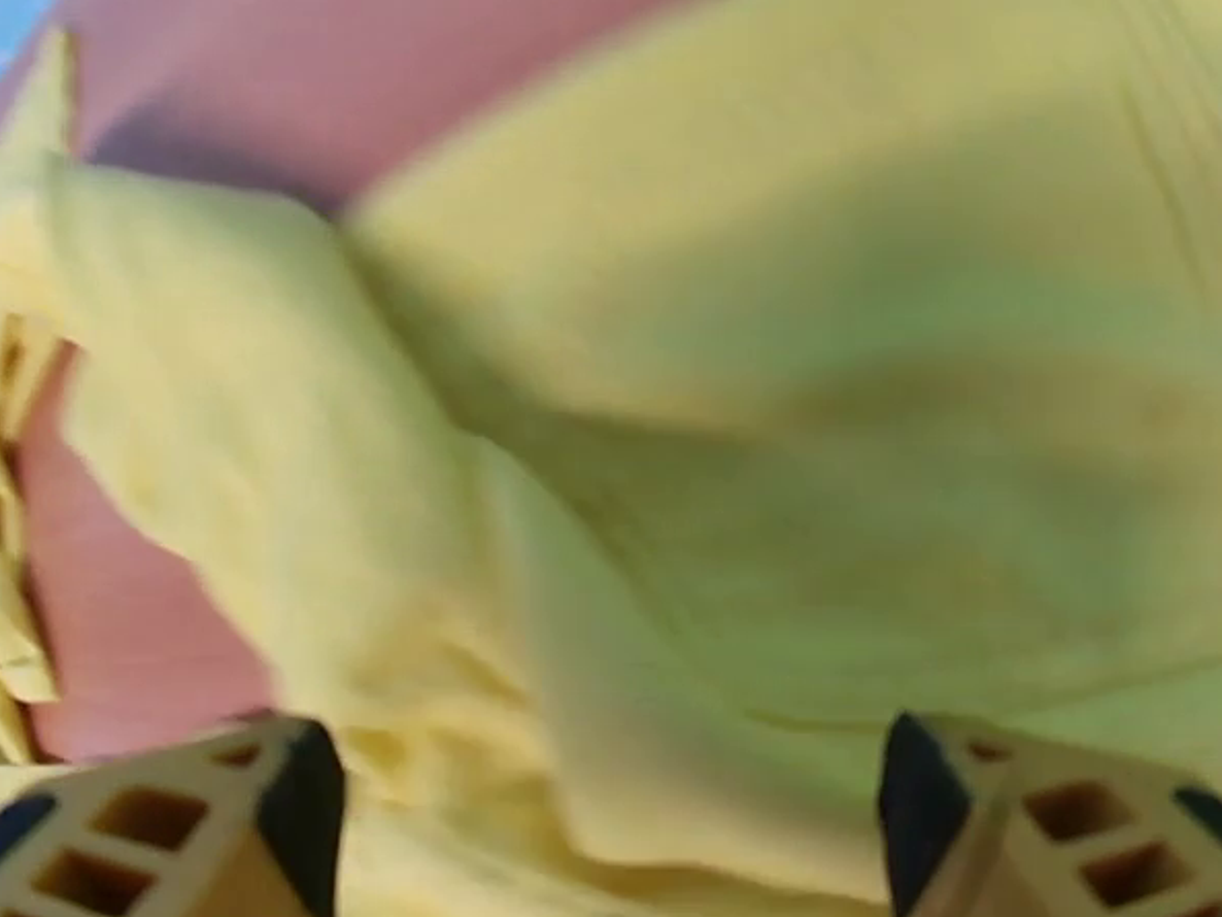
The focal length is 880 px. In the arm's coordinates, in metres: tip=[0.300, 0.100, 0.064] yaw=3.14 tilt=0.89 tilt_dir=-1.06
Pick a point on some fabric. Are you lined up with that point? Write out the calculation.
Fabric: at (913, 332)
Where the gripper would land if lowered straight down: (804, 694)
Gap right in the image ≈ 0.023 m
Gap up in the image ≈ 0.060 m
Image right, in the arm's axes = (cos(yaw), sin(yaw)) = (cos(3.14), sin(3.14)) = (-1.000, 0.002)
Image up, in the arm's axes = (-sin(yaw), cos(yaw)) = (-0.002, -1.000)
Move = gap right · image right + gap up · image up = 0.023 · (-1.000, 0.002) + 0.060 · (-0.002, -1.000) = (-0.023, -0.060) m
Goal = tip + move = (0.300, 0.100) + (-0.023, -0.060) = (0.277, 0.040) m
Length of the move = √((-0.023)² + (-0.060)²) = 0.064 m
Lined up (within 0.02 m)? 0.064 ≥ 0.02, so no
